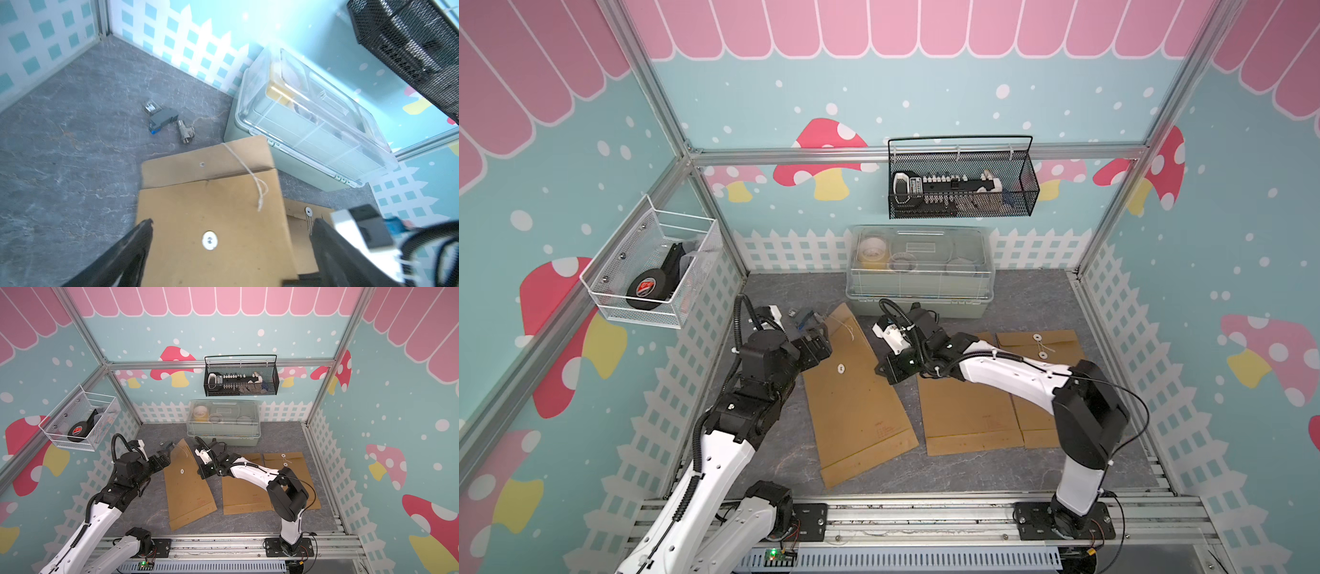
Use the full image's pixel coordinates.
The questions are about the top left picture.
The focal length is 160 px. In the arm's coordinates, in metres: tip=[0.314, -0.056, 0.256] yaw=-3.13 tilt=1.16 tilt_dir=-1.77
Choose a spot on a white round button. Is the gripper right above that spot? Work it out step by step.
White round button: pixel (209, 240)
Spot straight below the gripper: (174, 252)
Offset right in the picture ≈ 0.041 m
Offset up in the picture ≈ 0.013 m
Picture right, in the arm's axes = (cos(yaw), sin(yaw)) = (cos(-3.13), sin(-3.13)) = (-1.000, -0.012)
Picture up, in the arm's axes = (-sin(yaw), cos(yaw)) = (0.012, -1.000)
Move = offset right × picture right + offset up × picture up = 0.041 × (-1.000, -0.012) + 0.013 × (0.012, -1.000) = (-0.041, -0.013) m
New position = tip + move = (0.314, -0.056) + (-0.041, -0.013) = (0.273, -0.069) m
Distance to move = √((-0.041)² + (-0.013)²) = 0.043 m
Lined up (within 0.02 m)? 0.043 ≥ 0.02, so no
